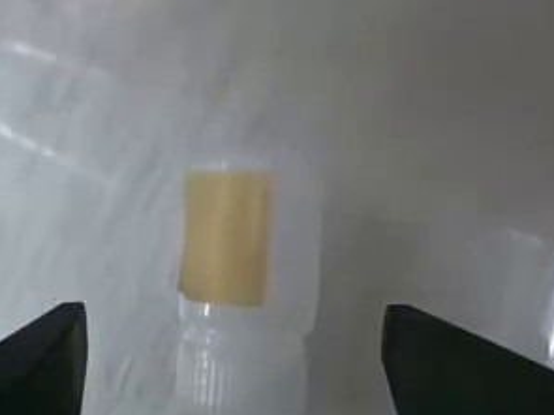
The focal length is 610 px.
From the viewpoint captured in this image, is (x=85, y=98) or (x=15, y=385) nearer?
(x=15, y=385)

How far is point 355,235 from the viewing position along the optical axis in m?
0.173

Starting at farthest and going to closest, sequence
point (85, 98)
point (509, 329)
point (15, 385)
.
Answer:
point (85, 98) > point (509, 329) > point (15, 385)

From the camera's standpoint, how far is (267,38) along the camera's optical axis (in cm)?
18.7

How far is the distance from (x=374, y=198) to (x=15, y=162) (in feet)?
0.382

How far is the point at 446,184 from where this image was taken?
0.563 ft

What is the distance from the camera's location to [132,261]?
18.2cm

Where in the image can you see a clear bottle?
(237, 286)

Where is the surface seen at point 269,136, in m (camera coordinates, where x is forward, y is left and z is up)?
(0.181, 0.003, 0.021)

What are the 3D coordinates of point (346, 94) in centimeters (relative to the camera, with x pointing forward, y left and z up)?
(18.0, -1.9, 3.2)

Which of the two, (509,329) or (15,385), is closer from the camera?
(15,385)

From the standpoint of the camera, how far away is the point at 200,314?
0.176 m

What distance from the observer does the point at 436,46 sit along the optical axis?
0.179m

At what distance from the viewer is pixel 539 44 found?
175 mm

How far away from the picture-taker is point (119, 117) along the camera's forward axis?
19.0 cm

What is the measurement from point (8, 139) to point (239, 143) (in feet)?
0.265

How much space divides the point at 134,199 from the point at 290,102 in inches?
2.18
